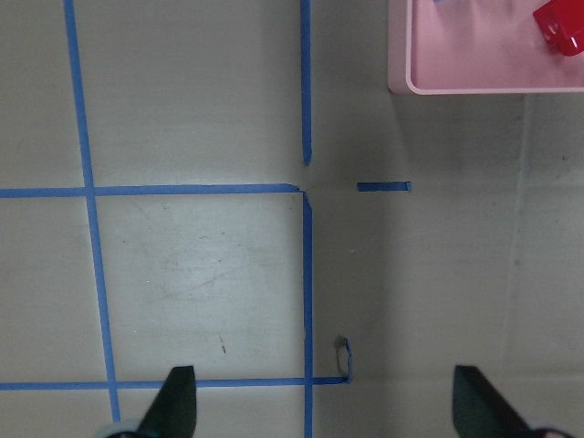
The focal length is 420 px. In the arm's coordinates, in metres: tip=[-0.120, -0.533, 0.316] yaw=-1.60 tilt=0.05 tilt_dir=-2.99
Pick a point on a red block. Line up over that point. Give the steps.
Red block: pixel (557, 26)
Spot straight below the gripper: (304, 225)
Gap right in the picture ≈ 0.257 m
Gap up in the picture ≈ 0.203 m
Picture right, in the arm's axes = (cos(yaw), sin(yaw)) = (cos(-1.60), sin(-1.60)) = (-0.029, -1.000)
Picture up, in the arm's axes = (-sin(yaw), cos(yaw)) = (1.000, -0.029)
Move = gap right × picture right + gap up × picture up = 0.257 × (-0.029, -1.000) + 0.203 × (1.000, -0.029) = (0.196, -0.263) m
Goal = tip + move = (-0.120, -0.533) + (0.196, -0.263) = (0.076, -0.796) m
Length of the move = √(0.196² + (-0.263)²) = 0.328 m
Lined up before the move (within 0.02 m)? 0.328 ≥ 0.02, so no
